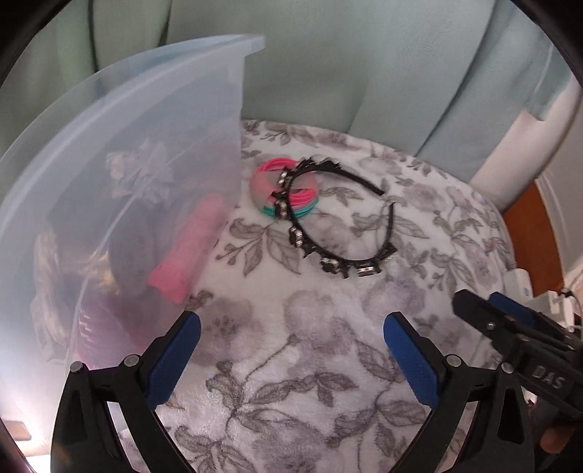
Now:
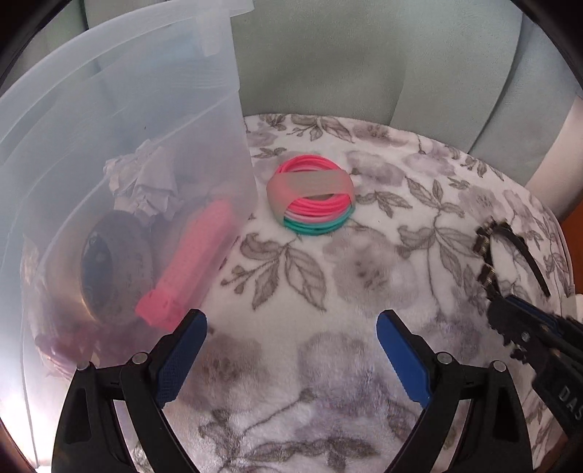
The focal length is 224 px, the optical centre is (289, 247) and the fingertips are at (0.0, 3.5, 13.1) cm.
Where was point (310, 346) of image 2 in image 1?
[291, 301]
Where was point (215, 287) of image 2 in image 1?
[211, 260]
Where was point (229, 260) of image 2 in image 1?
[221, 240]
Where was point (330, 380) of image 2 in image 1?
[310, 326]
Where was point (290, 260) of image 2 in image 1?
[271, 238]
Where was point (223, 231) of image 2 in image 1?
[217, 219]
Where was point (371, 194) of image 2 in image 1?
[331, 188]
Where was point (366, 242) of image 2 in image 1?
[327, 225]
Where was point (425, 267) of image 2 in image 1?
[374, 243]
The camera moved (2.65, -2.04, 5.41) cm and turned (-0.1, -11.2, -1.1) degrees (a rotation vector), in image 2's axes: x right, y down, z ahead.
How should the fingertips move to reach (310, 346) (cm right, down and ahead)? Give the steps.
Match in image 1: (291, 301)
Lens distortion: too large to triangulate
Estimated depth ≈ 14.9 cm
Right of the camera ≈ 1.5 cm
Down from the camera ≈ 7.1 cm
From the fingertips = (right, down, depth) − fingertips = (1.5, 7.1, 14.9) − (0.0, 3.5, 13.1) = (1.5, 3.6, 1.8) cm
Would closing now pinch that exact spot? no
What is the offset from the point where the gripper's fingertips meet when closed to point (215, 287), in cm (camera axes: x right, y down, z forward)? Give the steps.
Match in image 1: (211, 260)
Lens distortion: small
With the camera's turn undone = (211, 260) rotated by (0.1, 11.2, 1.1) degrees = (257, 258)
Shift in x = 257 − 215 = 42 px
Pixels from centre = 257 − 289 = -32 px
Depth = (focal length × move right − pixels from centre × move ahead) ÷ shift = (224 × 2.65 − (-32) × 5.41) ÷ 42 = (593.6 − (-173.12)) ÷ 42 = 766.72 ÷ 42 = 18.3 cm
Right of the camera ≈ -6.4 cm
Down from the camera ≈ 3.4 cm
From the fingertips = (right, down, depth) − fingertips = (-6.4, 3.4, 18.3) − (0.0, 3.5, 13.1) = (-6.4, -0.1, 5.2) cm
Would closing now pinch that exact spot? no
